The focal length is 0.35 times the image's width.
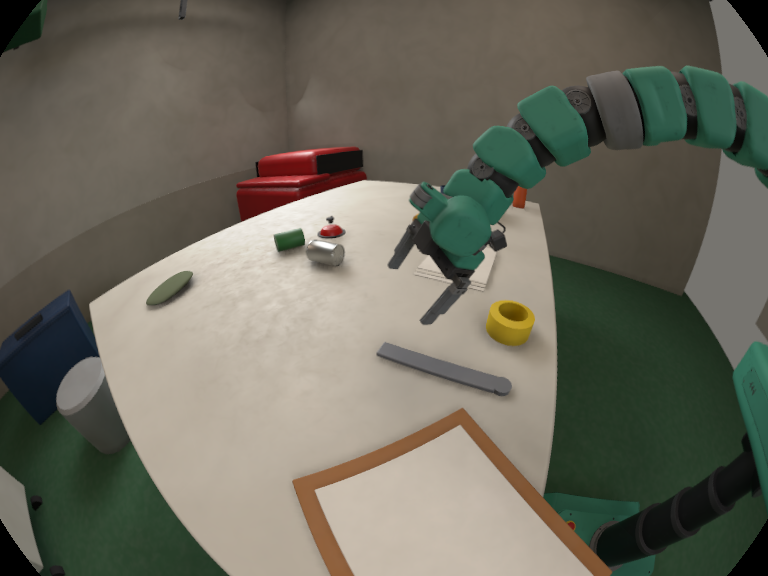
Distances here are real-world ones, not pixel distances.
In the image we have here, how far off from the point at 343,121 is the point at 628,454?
431.5 cm

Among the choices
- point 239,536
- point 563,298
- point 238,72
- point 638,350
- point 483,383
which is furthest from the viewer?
point 238,72

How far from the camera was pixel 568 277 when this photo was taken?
7.545 feet

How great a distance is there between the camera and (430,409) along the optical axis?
383 millimetres

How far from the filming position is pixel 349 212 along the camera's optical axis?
1307mm

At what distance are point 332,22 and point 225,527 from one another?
456.4cm

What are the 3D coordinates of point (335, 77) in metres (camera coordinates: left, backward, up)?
(0.661, -2.861, 2.869)

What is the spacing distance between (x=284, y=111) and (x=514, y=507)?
15.554 feet

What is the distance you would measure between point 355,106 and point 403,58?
3.001 feet

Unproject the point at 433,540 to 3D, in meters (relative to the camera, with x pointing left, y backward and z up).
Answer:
(-0.055, -0.205, -0.283)

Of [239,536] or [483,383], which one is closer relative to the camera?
[239,536]

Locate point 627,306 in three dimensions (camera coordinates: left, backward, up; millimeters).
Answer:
(-2316, -1828, -176)

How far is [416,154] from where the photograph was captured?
297.8 cm

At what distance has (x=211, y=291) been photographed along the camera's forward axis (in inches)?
27.02

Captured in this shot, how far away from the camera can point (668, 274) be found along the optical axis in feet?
6.41

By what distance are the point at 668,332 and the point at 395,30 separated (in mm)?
4349

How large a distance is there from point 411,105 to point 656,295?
3644mm

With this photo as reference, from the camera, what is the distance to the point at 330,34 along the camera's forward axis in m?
2.51

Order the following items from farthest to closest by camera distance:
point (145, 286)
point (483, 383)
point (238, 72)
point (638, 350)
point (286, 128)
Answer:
point (286, 128) → point (238, 72) → point (638, 350) → point (145, 286) → point (483, 383)

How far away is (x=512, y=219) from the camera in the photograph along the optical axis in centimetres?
123.7

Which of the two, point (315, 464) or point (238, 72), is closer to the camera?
point (315, 464)

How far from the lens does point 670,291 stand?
2.00m

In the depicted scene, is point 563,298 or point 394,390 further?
point 563,298
